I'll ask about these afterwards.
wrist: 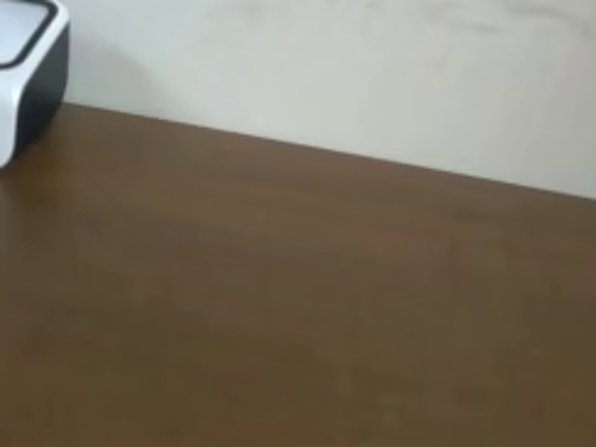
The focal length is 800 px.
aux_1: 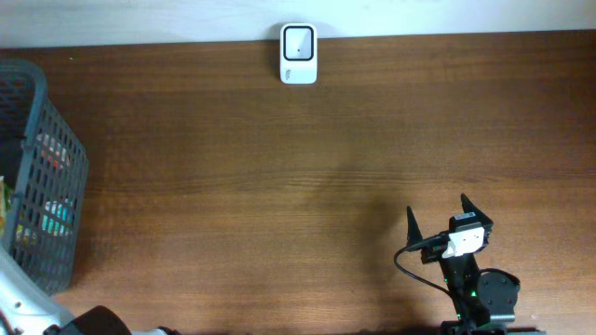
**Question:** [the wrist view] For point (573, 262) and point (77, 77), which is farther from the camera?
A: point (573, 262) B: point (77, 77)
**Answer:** B

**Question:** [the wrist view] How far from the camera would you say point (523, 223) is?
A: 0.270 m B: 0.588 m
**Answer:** B

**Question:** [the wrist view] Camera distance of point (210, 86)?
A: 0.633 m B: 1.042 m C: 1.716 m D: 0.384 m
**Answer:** A

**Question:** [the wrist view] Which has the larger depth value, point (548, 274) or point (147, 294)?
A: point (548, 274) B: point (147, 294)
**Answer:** A

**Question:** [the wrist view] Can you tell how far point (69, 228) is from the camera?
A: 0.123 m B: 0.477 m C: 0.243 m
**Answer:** B

